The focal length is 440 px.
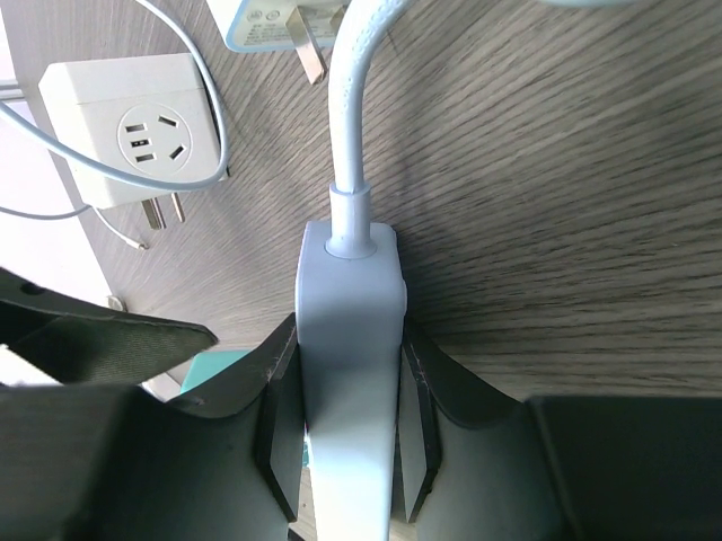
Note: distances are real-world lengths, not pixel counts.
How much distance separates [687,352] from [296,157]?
0.135m

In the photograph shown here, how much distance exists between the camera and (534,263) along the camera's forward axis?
0.104 m

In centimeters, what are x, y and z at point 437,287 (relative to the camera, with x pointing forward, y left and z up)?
(13.3, -2.2, -0.5)

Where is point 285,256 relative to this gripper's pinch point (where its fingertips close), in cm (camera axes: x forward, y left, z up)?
(5.4, 3.3, 2.4)

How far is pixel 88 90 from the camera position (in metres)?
0.174

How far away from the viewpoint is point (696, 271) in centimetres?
7.9

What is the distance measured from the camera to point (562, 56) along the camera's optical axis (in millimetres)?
84

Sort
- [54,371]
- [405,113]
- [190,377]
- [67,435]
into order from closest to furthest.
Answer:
[67,435] → [405,113] → [190,377] → [54,371]

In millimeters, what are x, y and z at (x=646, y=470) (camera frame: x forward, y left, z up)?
(31, -20, -14)

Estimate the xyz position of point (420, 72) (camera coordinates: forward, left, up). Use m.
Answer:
(0.110, -0.014, 0.050)

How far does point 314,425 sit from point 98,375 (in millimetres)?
135

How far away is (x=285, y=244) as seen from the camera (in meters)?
0.199

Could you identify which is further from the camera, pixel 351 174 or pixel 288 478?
pixel 351 174

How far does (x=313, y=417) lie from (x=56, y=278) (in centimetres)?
86.1

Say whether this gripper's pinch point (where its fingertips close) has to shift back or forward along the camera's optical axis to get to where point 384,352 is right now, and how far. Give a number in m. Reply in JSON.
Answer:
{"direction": "back", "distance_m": 0.037}

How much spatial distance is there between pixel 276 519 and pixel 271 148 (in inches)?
5.53

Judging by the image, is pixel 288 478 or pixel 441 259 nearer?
pixel 288 478

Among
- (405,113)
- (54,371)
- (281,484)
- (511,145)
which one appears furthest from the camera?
(54,371)

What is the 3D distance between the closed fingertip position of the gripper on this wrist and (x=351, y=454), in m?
0.041

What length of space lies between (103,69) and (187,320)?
266 mm

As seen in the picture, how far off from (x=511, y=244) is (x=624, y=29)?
48 millimetres

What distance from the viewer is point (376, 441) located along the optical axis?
0.131 meters

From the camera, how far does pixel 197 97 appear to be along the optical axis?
20.0cm

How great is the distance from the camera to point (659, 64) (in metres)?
0.073

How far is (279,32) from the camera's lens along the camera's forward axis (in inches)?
4.04

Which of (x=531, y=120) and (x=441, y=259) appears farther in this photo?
(x=441, y=259)

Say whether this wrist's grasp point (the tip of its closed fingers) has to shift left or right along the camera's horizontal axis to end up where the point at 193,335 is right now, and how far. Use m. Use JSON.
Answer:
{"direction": "left", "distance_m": 0.075}
